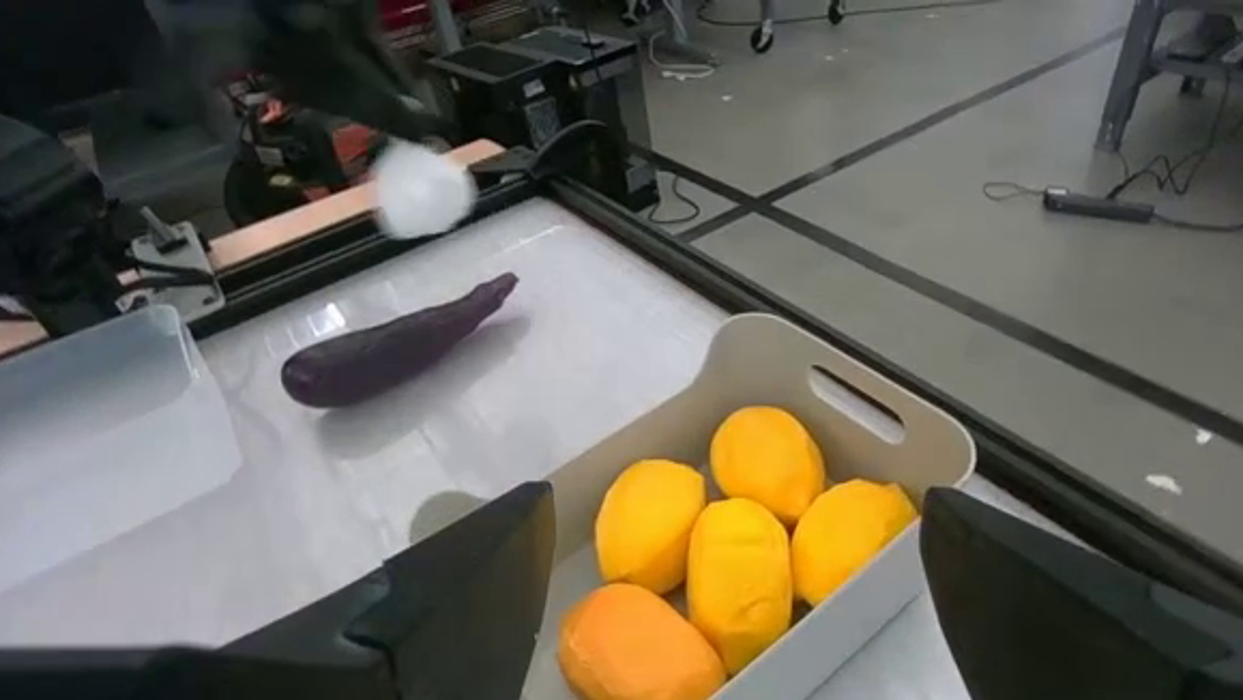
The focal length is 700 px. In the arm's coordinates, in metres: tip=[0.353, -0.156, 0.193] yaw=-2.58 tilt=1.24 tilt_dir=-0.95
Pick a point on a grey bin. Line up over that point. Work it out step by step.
Grey bin: at (915, 447)
Spot straight below the gripper: below the image
Error right in the image ≈ 0.065 m
Error up in the image ≈ 0.140 m
Image right, in the arm's axes = (cos(yaw), sin(yaw)) = (cos(-2.58), sin(-2.58)) = (-0.846, -0.533)
Image up, in the arm's axes = (-sin(yaw), cos(yaw)) = (0.533, -0.846)
Move = error right × image right + error up × image up = 0.065 × (-0.846, -0.533) + 0.140 × (0.533, -0.846) = (0.020, -0.153) m
Target = tip + move = (0.353, -0.156) + (0.020, -0.153) = (0.373, -0.309) m
Distance to move = √(0.020² + (-0.153)²) = 0.154 m
Lined up before the move (within 0.02 m)? 0.154 ≥ 0.02, so no
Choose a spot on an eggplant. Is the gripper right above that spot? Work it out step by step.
Eggplant: at (398, 342)
Spot straight below the gripper: below the image
Error right in the image ≈ -0.223 m
Error up in the image ≈ 0.292 m
Image right, in the arm's axes = (cos(yaw), sin(yaw)) = (cos(-2.58), sin(-2.58)) = (-0.846, -0.533)
Image up, in the arm's axes = (-sin(yaw), cos(yaw)) = (0.533, -0.846)
Move = error right × image right + error up × image up = -0.223 × (-0.846, -0.533) + 0.292 × (0.533, -0.846) = (0.344, -0.128) m
Target = tip + move = (0.353, -0.156) + (0.344, -0.128) = (0.697, -0.284) m
Distance to move = √(0.344² + (-0.128)²) = 0.367 m
Lined up (within 0.02 m)? 0.367 ≥ 0.02, so no
